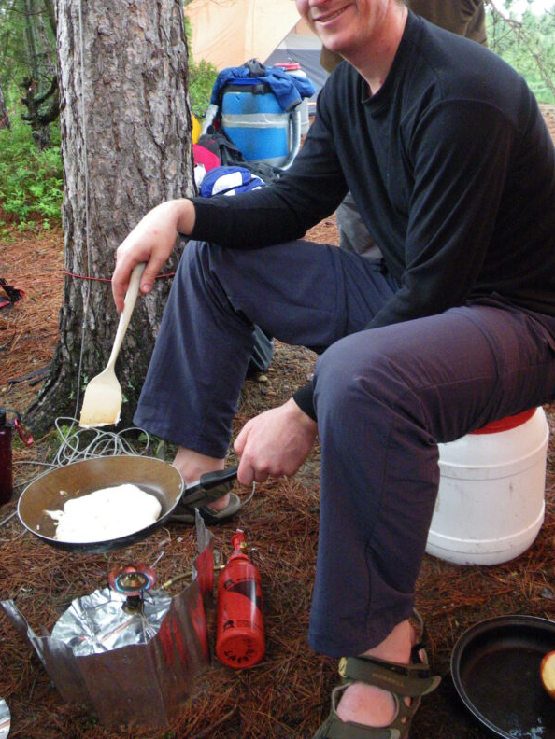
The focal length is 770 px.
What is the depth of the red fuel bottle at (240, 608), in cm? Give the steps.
Edges: (240, 530), (240, 669)
Actual size ≈ 24.2 cm
Size in pixels = 669 - 530 = 139 px
Depth = focal length · actual size / size in pixels = 770 · 24.2 / 139 = 134.1 cm
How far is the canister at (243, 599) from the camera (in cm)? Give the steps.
Edges: (240, 530), (240, 669)
Actual size ≈ 24.2 cm
Size in pixels = 669 - 530 = 139 px
Depth = focal length · actual size / size in pixels = 770 · 24.2 / 139 = 134.1 cm
